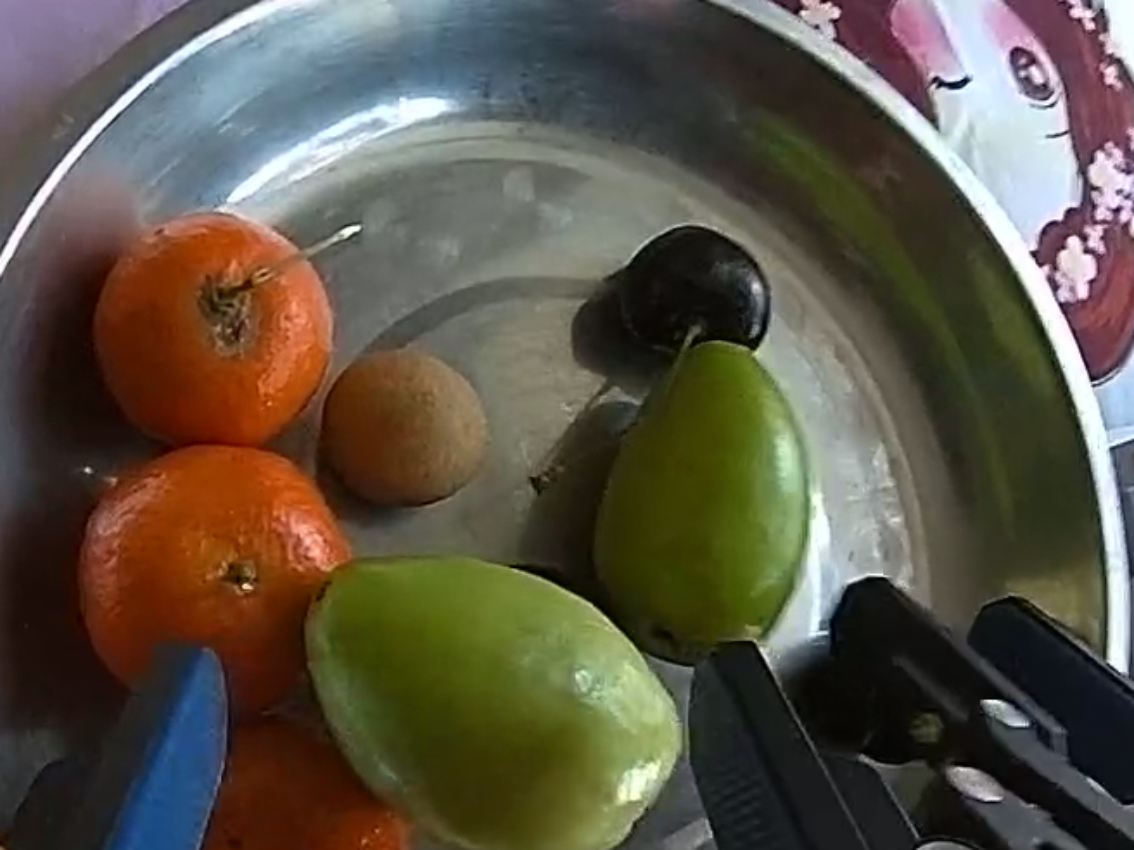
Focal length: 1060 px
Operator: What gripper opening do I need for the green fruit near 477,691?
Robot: ~3.5 centimetres
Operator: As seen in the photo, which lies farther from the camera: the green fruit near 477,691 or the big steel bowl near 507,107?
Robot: The big steel bowl
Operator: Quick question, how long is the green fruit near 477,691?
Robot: ~5.1 centimetres
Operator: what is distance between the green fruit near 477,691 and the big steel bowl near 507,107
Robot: ~12.4 centimetres
